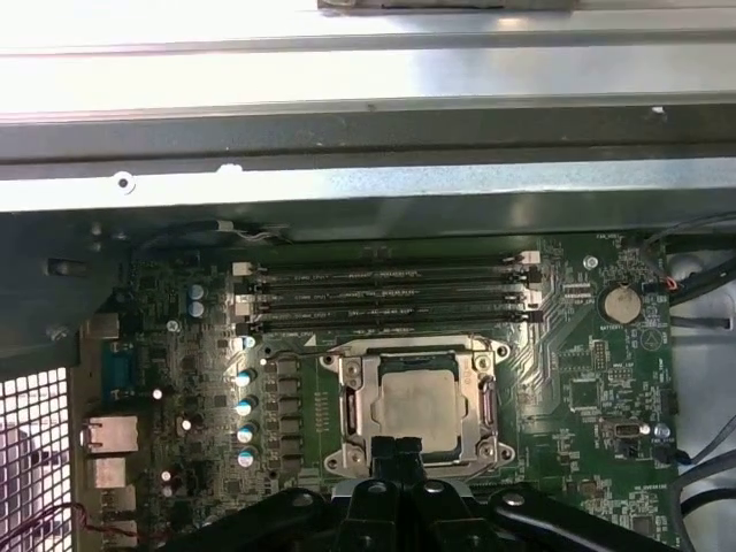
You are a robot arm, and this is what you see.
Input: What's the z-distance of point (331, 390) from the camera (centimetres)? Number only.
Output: 24.4
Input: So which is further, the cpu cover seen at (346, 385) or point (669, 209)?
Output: cpu cover seen at (346, 385)
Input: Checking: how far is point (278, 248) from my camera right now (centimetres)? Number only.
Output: 24.4
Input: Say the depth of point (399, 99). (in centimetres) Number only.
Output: 27.5
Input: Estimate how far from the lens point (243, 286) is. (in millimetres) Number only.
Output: 227
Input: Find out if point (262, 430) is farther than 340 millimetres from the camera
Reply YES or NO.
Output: NO
